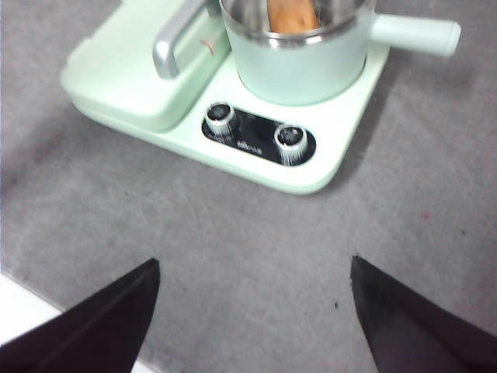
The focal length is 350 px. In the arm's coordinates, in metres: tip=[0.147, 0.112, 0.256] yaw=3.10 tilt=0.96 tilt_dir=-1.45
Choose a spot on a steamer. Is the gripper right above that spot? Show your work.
Steamer: at (299, 65)
Where the gripper would land: (309, 358)
Error right in the picture ≈ 0.018 m (measured parallel to the ground, though from here the point appears left of the landing spot)
Error up in the picture ≈ 0.242 m
Picture right, in the arm's axes = (cos(yaw), sin(yaw)) = (cos(3.10), sin(3.10)) = (-0.999, 0.042)
Picture up, in the arm's axes = (-sin(yaw), cos(yaw)) = (-0.042, -0.999)
Move = error right × picture right + error up × picture up = 0.018 × (-0.999, 0.042) + 0.242 × (-0.042, -0.999) = (-0.028, -0.241) m
Goal = tip + move = (0.147, 0.112) + (-0.028, -0.241) = (0.119, -0.129) m
Length of the move = √((-0.028)² + (-0.241)²) = 0.243 m
Lined up (within 0.02 m)? 0.243 ≥ 0.02, so no
